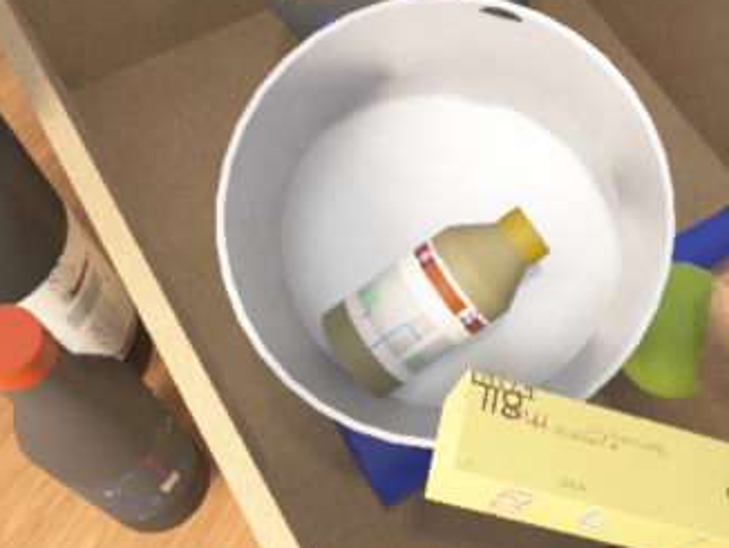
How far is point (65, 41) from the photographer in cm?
71.1

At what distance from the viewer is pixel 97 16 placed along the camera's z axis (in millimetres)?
705

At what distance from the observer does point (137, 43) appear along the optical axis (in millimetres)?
742

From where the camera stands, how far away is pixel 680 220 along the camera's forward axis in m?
0.667

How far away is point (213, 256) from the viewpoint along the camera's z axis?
0.684 metres

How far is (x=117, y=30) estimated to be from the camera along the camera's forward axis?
72.3 centimetres

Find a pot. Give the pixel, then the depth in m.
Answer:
[457,148], 0.540 m

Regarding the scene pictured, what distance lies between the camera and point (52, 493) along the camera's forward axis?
2.057ft
